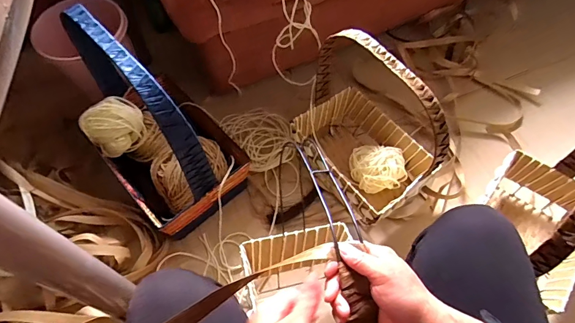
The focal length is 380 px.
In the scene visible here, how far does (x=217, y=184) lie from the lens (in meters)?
0.928

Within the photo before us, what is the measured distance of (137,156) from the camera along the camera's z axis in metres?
1.071

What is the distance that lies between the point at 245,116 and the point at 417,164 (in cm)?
54.6

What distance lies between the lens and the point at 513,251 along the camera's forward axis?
20.39 inches

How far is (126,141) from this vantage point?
1.020 metres

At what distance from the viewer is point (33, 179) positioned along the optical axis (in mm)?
1004

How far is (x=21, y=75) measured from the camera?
1.063 m

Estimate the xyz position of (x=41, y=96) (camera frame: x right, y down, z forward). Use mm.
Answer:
(-703, -186, 1102)

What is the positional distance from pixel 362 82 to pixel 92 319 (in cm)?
104.3

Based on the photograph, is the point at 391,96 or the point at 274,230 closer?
the point at 274,230

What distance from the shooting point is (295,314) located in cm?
35.0

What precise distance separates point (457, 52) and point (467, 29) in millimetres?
152

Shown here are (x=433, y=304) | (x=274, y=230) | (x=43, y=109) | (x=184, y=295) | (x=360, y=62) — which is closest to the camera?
(x=433, y=304)

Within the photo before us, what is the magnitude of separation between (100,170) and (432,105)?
99.6 centimetres

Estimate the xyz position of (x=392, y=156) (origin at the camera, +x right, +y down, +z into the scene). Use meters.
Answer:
(0.277, -0.012, 0.988)

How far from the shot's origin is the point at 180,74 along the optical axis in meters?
1.356

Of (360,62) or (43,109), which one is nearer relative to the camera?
(43,109)

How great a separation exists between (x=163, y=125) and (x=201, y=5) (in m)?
0.349

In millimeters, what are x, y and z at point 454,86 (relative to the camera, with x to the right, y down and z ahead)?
(600, -269, 1348)

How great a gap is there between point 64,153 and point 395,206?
0.971 metres

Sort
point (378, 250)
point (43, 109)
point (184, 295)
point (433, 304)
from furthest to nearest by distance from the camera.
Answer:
point (43, 109) > point (184, 295) > point (378, 250) > point (433, 304)

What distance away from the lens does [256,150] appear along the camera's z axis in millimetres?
1137
